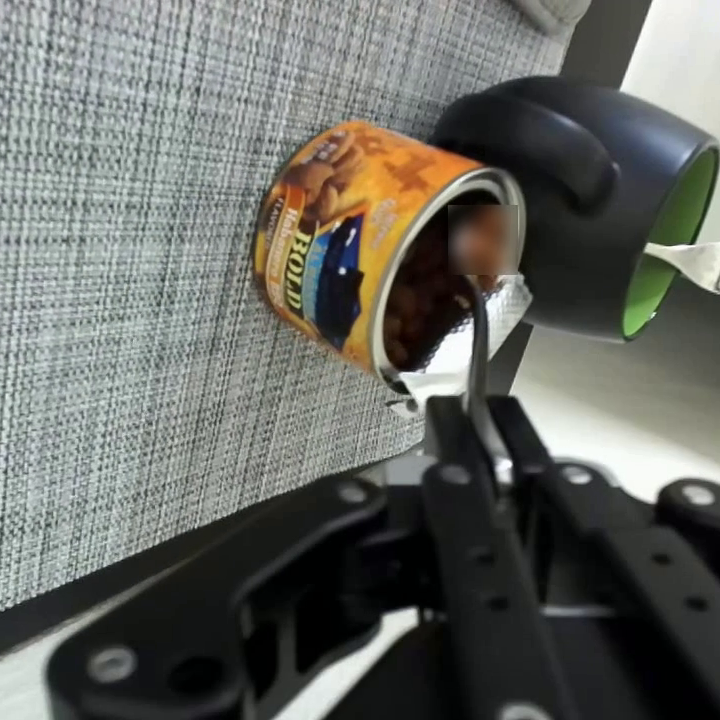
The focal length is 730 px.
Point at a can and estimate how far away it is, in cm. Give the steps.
Pixel: (368, 183)
Opposite edges: (319, 341), (441, 150)
Apparent span = sqrt((441 - 319)^2 + (341 - 150)^2) = 227 px
Physical span ≈ 7.2 cm
Depth = focal length * physical span / apparent span = 730 * 7.2 / 227 = 23.2 cm
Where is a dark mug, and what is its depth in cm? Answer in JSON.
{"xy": [608, 161], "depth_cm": 26.0}
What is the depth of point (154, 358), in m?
0.248
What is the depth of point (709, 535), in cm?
11.3
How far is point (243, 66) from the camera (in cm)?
22.5
